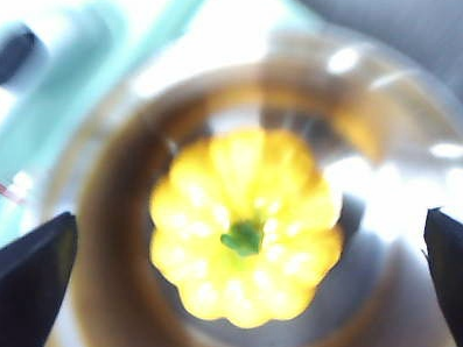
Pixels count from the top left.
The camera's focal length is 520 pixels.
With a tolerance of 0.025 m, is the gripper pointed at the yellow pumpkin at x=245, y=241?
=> no
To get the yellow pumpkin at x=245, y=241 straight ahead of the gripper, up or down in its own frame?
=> Shift down.
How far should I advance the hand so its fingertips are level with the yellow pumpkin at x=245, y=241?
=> 63 mm in the pointing direction.
